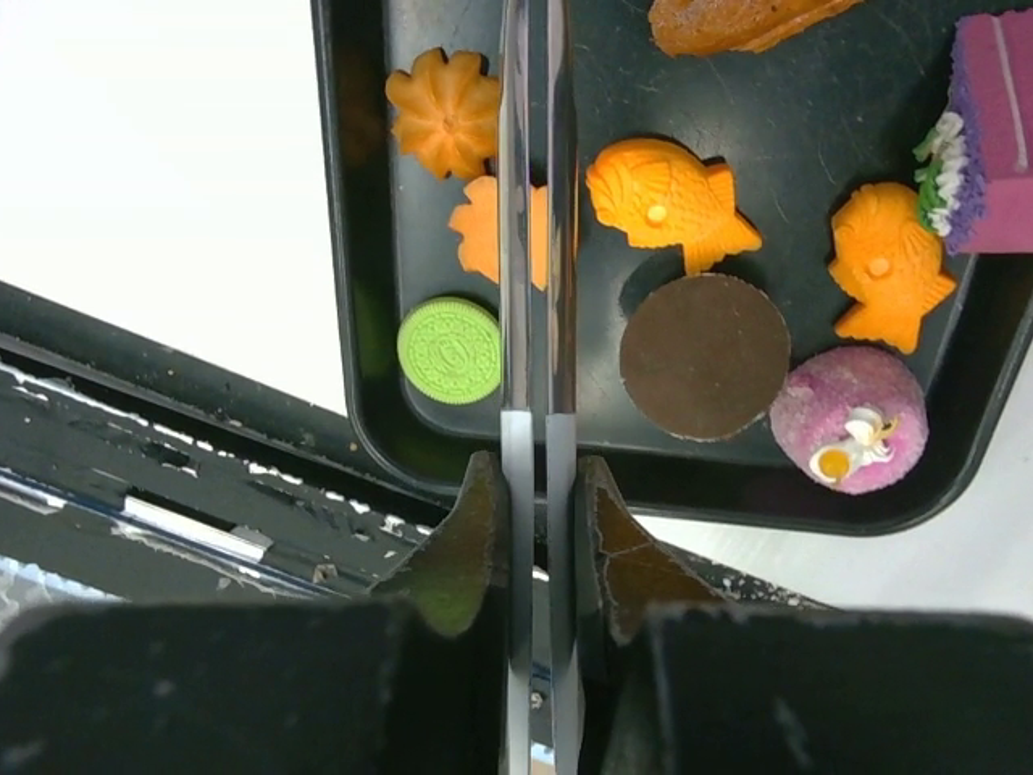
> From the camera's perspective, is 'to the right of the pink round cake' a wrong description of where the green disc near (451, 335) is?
yes
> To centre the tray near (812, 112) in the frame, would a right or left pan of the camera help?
right
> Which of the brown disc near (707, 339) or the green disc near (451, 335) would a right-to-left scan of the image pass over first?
the brown disc
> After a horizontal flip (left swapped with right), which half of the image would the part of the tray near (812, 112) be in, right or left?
left
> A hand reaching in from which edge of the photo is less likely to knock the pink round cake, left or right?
left
